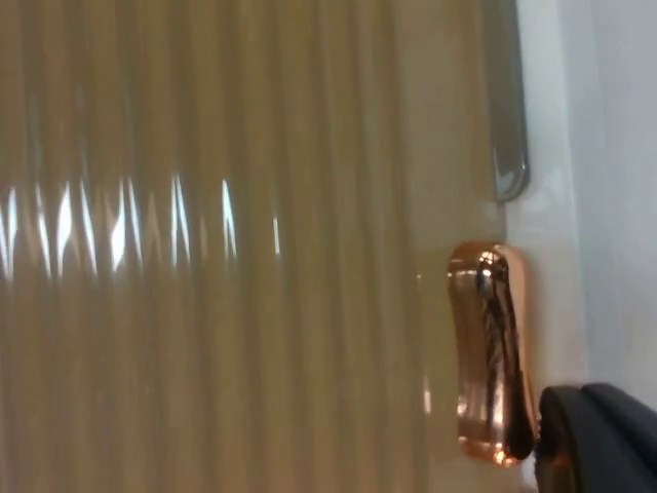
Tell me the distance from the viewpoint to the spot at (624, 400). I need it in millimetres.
I'd say 109 millimetres.
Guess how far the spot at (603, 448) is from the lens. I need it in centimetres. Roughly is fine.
That's 9 centimetres.
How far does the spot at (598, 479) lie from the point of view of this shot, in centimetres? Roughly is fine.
Somewhere near 8 centimetres.
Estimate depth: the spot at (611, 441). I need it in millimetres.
It's about 93 millimetres away.
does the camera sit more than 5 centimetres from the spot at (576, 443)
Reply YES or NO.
YES
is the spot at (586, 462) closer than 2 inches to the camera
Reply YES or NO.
NO
